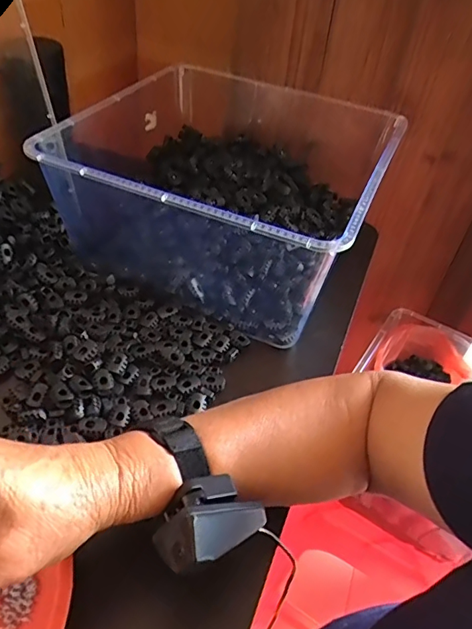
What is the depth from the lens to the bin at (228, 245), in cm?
55.8
